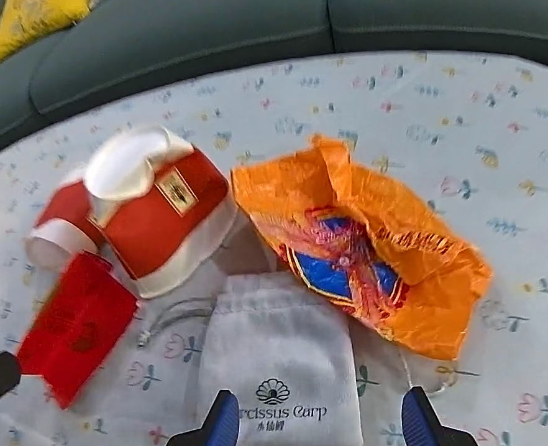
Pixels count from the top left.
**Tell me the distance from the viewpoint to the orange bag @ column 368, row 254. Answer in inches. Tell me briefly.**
7.9 in.

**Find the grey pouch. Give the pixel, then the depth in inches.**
column 280, row 353, 6.8 in

